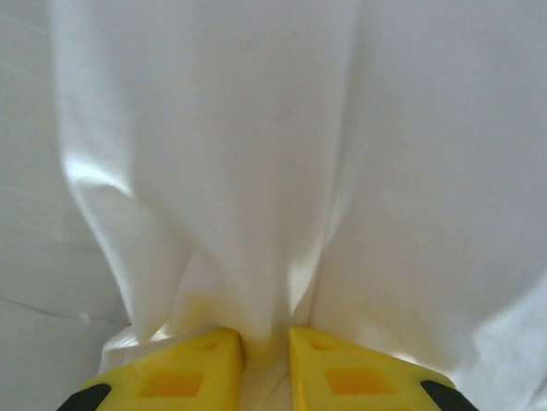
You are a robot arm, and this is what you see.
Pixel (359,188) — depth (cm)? 10.1 centimetres
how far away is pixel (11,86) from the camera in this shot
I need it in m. 0.069 metres
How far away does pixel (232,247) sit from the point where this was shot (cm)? 9.3 centimetres
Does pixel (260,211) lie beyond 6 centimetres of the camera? yes
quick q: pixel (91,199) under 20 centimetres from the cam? yes
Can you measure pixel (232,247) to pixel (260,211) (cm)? 1.2 centimetres
